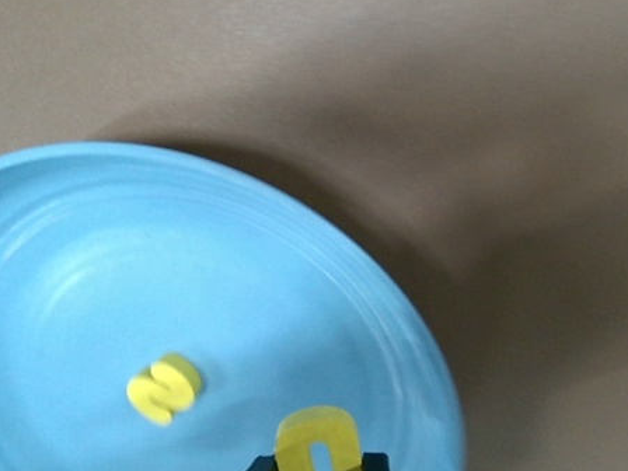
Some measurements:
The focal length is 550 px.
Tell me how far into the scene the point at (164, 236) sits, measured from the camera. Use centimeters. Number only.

17.2

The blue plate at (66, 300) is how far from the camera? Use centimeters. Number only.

18.7

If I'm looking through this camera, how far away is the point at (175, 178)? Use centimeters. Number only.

15.6

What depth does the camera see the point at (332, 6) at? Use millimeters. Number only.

150

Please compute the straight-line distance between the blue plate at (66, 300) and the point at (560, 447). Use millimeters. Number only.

179

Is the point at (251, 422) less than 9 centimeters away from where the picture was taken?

no

